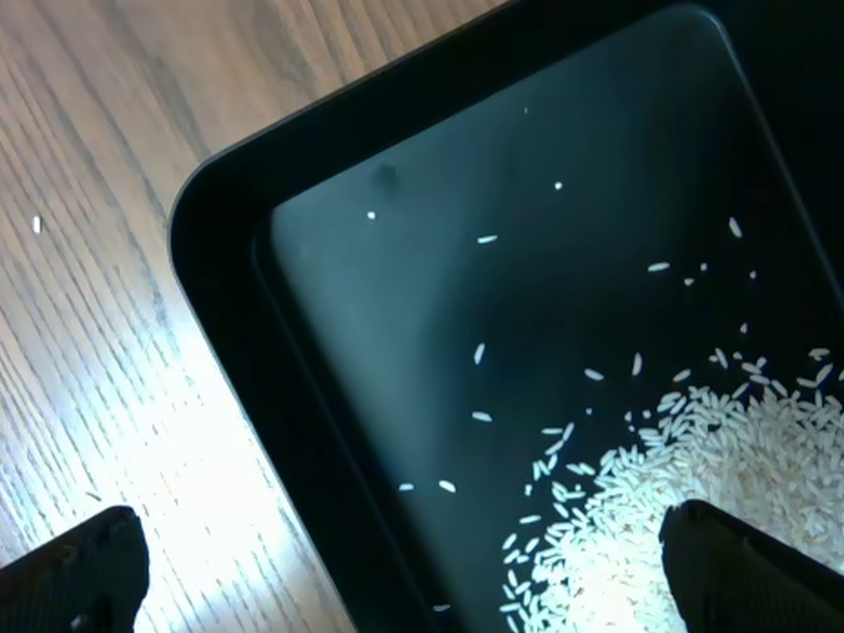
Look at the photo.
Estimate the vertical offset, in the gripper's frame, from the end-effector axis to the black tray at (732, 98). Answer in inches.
Up by 2.2 in.

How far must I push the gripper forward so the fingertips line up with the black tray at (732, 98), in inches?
~4.8 in.

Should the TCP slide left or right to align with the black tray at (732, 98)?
Right.

